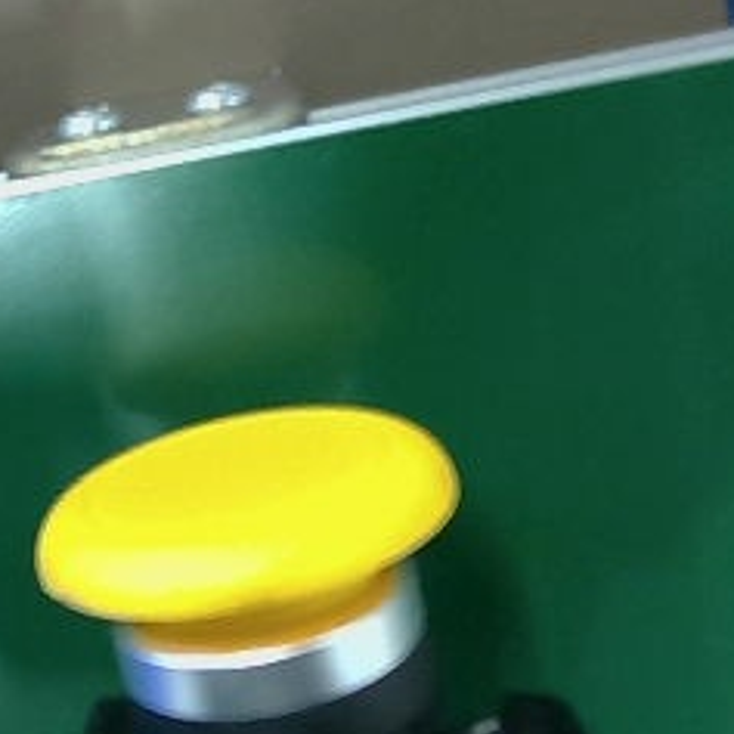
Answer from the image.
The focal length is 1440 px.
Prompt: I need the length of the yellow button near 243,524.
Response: 4.3 cm.

